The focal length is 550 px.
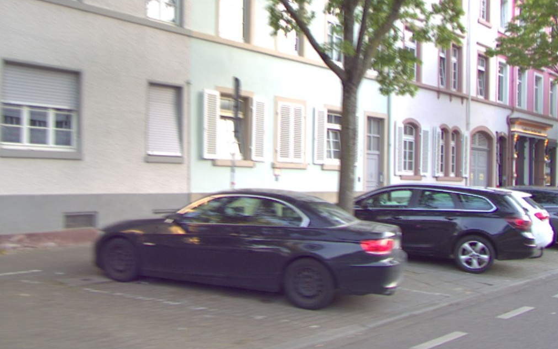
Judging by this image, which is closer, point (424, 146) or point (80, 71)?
point (80, 71)

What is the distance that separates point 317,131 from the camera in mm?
16255

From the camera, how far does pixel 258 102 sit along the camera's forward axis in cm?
1442

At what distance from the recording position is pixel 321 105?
53.5ft

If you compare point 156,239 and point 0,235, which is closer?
point 156,239

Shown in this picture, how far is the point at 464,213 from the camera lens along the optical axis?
34.0ft

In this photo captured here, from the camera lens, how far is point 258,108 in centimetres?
1442

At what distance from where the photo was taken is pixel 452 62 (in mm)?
22695

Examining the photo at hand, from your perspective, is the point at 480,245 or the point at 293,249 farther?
the point at 480,245

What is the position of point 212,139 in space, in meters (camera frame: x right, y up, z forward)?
(-1.63, 0.83, 13.16)

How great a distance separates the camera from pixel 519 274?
1009 cm

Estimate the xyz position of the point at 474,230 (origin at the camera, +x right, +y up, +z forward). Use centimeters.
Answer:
(349, -98, 1050)

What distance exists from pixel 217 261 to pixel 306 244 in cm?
120

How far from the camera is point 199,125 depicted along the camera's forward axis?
13.0 metres

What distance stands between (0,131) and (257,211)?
551 cm

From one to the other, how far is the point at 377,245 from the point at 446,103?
16911 mm

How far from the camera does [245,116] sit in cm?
1433

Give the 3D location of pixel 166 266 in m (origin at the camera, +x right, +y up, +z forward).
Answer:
(-1.54, -1.22, 7.35)

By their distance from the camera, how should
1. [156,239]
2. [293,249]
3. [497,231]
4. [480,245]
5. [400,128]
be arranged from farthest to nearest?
1. [400,128]
2. [480,245]
3. [497,231]
4. [156,239]
5. [293,249]

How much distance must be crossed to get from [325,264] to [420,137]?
15078 millimetres

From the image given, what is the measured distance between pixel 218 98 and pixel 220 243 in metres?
6.80

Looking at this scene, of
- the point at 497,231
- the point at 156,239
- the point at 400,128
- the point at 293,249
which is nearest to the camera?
the point at 293,249

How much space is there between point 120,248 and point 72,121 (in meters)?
4.16
